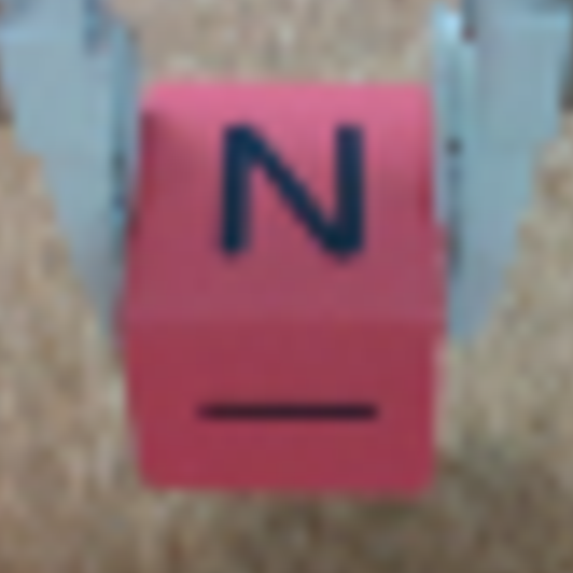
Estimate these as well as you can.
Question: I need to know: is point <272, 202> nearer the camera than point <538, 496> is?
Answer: Yes

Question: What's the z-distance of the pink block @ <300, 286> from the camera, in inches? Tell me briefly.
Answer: About 6.8 inches from the camera.

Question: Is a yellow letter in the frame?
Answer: No

